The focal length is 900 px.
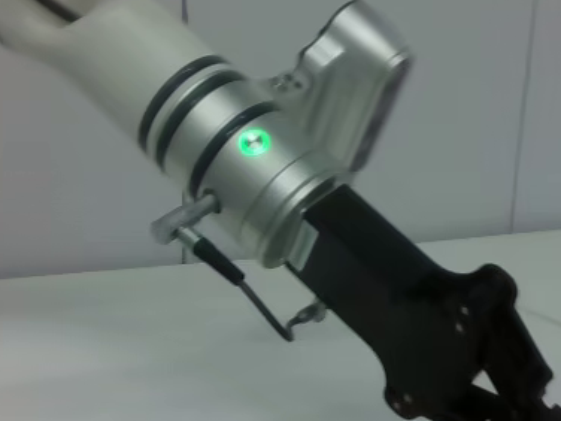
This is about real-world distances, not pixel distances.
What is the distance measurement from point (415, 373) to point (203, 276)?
437mm

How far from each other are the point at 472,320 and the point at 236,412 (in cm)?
19.2

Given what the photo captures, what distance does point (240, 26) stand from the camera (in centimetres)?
83.0

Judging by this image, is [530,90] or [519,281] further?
[530,90]

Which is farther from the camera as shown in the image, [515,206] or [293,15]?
[515,206]

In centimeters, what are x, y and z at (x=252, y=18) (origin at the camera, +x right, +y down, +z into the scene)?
(-2.5, -17.5, 83.3)

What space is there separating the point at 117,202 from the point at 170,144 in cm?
40.9

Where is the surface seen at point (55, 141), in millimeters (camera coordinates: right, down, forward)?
(-192, -59, 783)

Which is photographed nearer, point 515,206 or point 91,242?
point 91,242

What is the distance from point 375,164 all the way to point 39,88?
340 mm

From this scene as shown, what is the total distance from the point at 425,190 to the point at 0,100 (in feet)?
1.44

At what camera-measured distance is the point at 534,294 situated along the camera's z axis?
76.9 cm

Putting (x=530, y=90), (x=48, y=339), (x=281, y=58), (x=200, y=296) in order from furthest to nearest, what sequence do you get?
(x=530, y=90) > (x=281, y=58) > (x=200, y=296) > (x=48, y=339)

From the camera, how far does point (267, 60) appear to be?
84.8 centimetres

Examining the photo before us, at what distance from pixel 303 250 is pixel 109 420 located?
17.3cm

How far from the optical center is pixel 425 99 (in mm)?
932

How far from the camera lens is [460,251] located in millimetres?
920

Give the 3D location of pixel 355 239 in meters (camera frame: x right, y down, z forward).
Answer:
(0.032, 0.013, 0.388)

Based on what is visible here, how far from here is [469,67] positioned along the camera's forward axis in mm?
946

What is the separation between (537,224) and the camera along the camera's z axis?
103.6cm

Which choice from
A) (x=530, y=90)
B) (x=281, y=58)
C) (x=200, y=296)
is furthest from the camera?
(x=530, y=90)

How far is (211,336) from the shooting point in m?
0.64

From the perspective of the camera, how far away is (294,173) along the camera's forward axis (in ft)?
1.32
